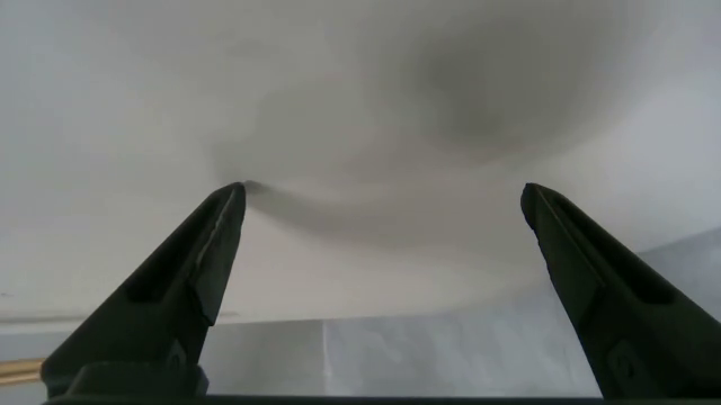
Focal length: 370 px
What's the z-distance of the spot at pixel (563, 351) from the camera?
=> 53.2 centimeters
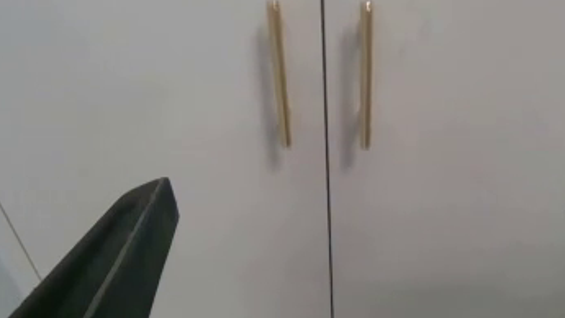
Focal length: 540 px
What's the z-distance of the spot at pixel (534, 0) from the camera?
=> 42.8 centimeters
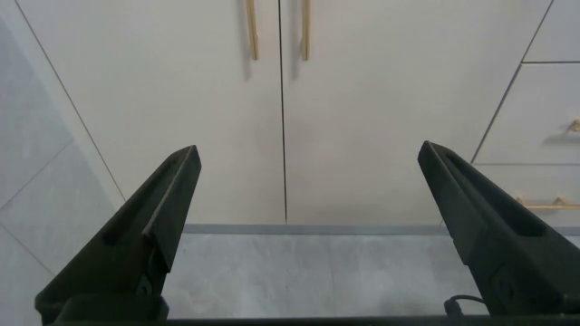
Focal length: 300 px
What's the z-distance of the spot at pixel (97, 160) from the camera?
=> 58.6 centimeters
